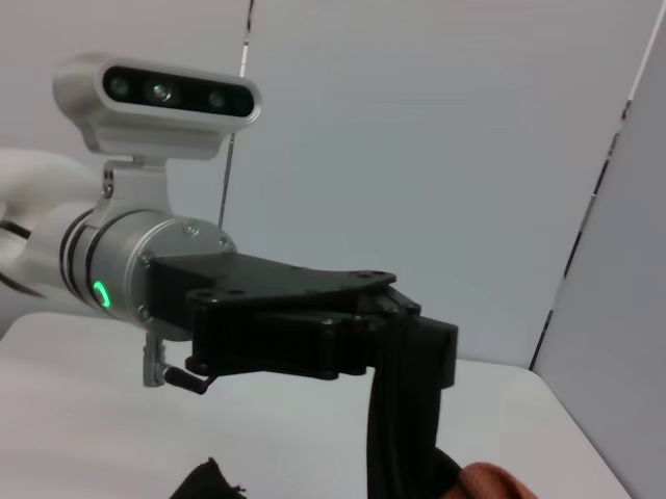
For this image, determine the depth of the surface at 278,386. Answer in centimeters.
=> 62.6 centimetres
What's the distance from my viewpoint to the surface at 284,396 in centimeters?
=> 61.1 centimetres
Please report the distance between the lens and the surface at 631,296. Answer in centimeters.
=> 60.4 centimetres
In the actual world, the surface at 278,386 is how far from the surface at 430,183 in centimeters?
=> 26.8 centimetres
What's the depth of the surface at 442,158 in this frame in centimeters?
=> 67.4 centimetres
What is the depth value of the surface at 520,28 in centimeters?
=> 63.0 centimetres
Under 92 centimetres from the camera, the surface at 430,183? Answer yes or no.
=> yes
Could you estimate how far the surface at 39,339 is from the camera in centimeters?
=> 62.5 centimetres
